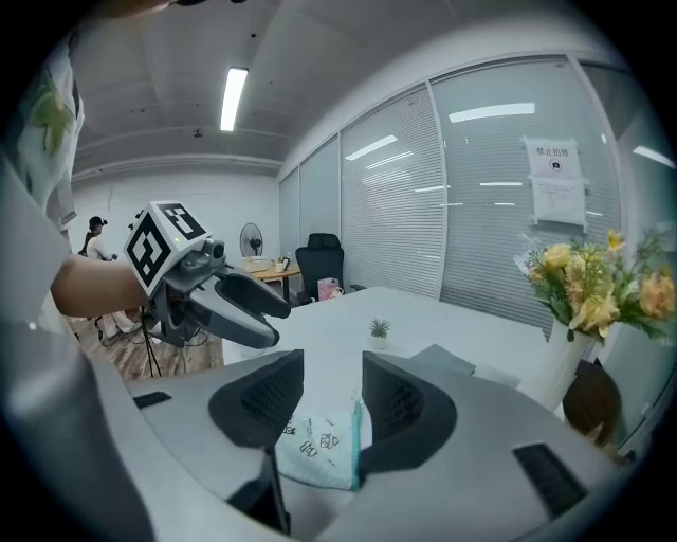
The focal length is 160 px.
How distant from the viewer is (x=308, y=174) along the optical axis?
2090 millimetres

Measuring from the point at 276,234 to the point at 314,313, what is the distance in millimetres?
2871

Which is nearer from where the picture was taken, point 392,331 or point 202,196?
point 392,331

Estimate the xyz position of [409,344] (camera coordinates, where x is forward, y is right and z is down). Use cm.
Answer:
(45.5, 23.5, 23.8)

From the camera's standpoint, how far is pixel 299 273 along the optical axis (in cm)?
163.3

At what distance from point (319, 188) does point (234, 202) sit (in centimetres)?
187.8

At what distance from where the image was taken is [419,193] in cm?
100.2

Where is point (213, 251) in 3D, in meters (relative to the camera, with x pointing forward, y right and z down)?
(0.157, -0.141, -0.021)

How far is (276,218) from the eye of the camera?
311.5 cm

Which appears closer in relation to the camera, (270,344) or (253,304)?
(270,344)

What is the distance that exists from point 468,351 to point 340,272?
4.271ft

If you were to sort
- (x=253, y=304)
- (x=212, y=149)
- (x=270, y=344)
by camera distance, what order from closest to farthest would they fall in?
(x=270, y=344) < (x=253, y=304) < (x=212, y=149)

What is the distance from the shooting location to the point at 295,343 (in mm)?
468

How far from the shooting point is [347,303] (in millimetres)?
807

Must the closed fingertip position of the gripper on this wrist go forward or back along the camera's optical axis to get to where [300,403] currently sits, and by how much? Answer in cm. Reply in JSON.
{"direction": "forward", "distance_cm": 16.0}

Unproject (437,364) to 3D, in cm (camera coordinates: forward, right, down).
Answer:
(34.1, 26.6, 24.9)

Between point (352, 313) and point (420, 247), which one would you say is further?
point (420, 247)

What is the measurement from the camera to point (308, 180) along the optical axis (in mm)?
2102

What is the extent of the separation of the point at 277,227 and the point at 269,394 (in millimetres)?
3430

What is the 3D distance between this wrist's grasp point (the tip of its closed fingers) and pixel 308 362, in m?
0.351

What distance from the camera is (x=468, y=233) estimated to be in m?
0.806

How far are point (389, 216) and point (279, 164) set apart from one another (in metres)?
2.597

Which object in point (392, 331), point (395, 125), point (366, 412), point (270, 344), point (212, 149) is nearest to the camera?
point (270, 344)

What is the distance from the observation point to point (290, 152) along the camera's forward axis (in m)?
2.426

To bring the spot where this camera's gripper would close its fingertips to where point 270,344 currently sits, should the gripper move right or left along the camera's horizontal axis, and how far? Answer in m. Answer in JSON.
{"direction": "left", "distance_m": 0.054}

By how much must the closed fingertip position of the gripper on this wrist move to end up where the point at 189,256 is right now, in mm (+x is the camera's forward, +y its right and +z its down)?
(25, -145, -67)

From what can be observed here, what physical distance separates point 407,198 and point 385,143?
554 mm
